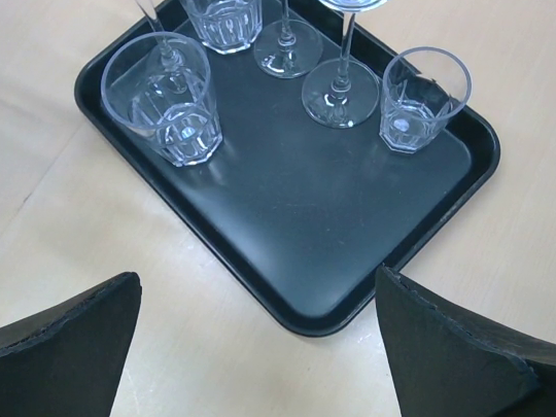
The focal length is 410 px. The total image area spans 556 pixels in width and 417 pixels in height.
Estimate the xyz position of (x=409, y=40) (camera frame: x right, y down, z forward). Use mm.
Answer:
(127, -162, 401)

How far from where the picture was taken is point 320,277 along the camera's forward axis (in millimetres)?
337

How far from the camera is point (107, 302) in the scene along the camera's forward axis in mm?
118

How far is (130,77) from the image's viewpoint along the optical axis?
1.082 feet

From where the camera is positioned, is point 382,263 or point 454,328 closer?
point 454,328

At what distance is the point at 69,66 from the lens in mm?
425

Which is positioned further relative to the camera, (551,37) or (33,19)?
(33,19)

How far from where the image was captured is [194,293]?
34.2 centimetres

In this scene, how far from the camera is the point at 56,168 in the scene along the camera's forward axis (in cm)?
39.0

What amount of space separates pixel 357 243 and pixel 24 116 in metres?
0.355

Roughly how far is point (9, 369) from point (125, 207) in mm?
313

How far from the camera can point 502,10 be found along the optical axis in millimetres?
403

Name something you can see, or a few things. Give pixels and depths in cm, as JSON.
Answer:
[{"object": "small tumbler", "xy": [421, 99], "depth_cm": 35.5}]

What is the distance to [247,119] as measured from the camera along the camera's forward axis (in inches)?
15.28

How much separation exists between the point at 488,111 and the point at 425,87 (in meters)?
0.076

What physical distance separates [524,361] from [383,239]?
0.283m

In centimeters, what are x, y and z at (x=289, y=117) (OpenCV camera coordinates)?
(1.1, -8.4, 38.5)

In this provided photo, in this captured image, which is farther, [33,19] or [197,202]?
[33,19]
